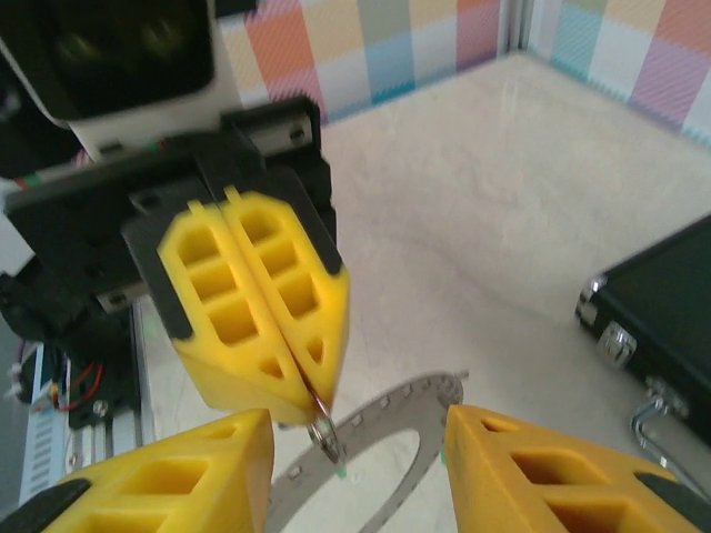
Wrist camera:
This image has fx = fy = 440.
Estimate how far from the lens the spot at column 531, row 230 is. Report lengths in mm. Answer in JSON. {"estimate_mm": 499}
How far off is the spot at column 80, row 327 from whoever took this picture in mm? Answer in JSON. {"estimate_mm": 431}
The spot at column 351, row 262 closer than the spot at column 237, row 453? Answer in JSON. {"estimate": false}
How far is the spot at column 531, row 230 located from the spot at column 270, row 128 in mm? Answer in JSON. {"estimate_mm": 419}
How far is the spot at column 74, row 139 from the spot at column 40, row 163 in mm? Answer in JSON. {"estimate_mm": 22}
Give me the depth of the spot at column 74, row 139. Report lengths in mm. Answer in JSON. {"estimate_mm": 214}
